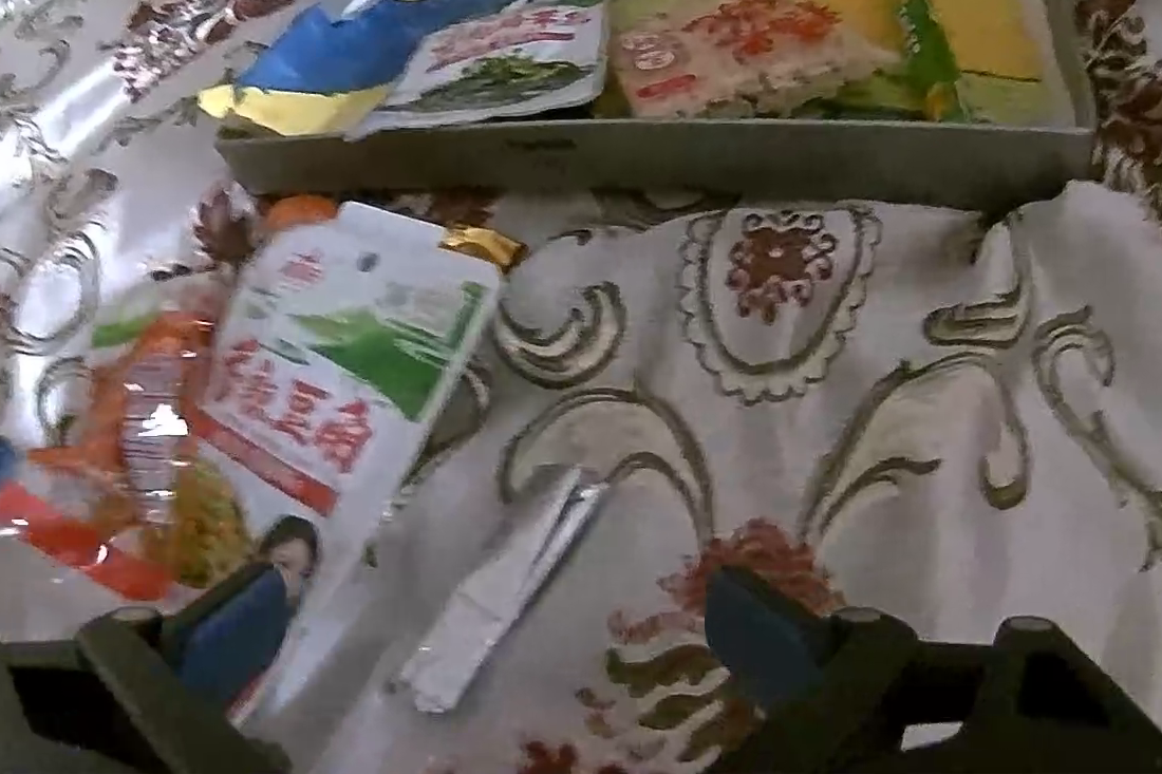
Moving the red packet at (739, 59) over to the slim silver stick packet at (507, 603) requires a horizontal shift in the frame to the left.
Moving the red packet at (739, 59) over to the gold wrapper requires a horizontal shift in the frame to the left.
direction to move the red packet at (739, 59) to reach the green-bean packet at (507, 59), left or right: left
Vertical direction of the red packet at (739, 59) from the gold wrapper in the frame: up
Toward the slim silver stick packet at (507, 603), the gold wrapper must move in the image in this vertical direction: down.
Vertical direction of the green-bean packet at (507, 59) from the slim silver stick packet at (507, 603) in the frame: up
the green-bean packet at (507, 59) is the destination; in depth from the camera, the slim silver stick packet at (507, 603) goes farther
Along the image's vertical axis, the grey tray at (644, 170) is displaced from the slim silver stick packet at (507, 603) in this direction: up.
